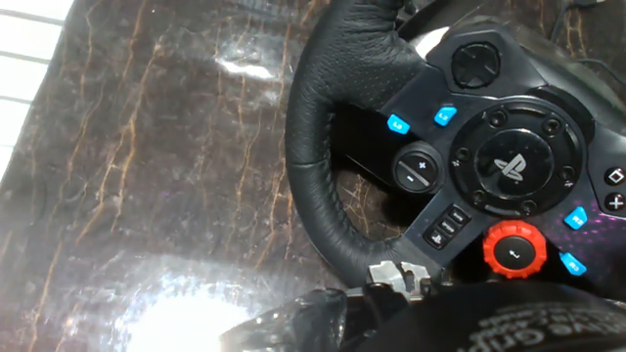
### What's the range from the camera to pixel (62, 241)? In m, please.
0.361 meters

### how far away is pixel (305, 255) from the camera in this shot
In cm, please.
38.5 centimeters

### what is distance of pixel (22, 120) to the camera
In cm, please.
39.1 centimeters

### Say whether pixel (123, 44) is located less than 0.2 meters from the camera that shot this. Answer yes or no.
no

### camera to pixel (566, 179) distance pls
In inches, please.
9.8 inches

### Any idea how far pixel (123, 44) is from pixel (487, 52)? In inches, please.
13.3 inches

